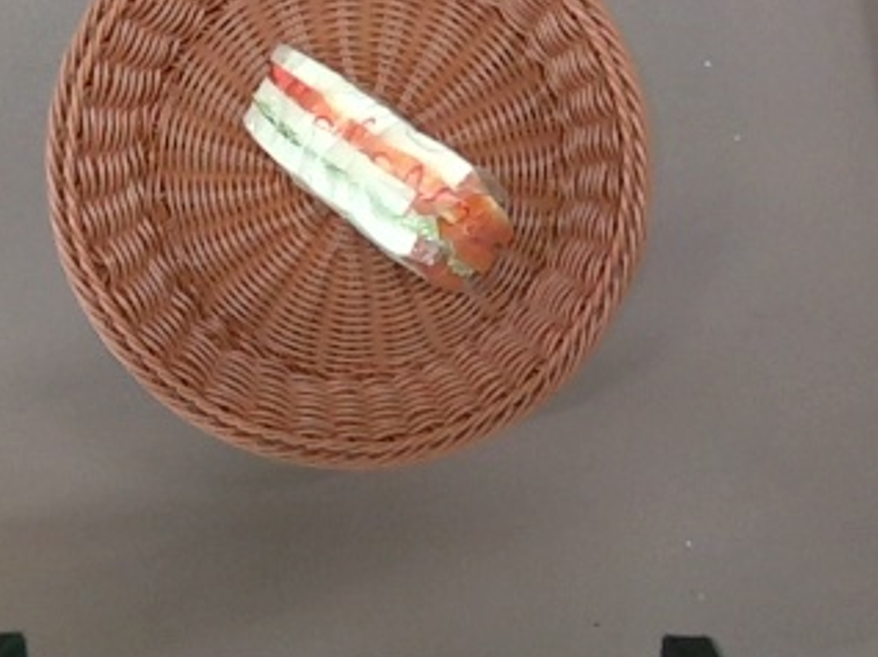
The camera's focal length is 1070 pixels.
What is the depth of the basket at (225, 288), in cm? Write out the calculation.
Real span ≈ 28.9 cm
Edge pixels: (48, 167), (644, 167)
Apparent span = 644 − 48 = 596 px
Depth = focal length × real span ÷ apparent span = 1070 × 28.9 ÷ 596 = 51.9 cm
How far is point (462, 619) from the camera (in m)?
0.64
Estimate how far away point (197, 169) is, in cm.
56.1
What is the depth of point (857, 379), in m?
0.61
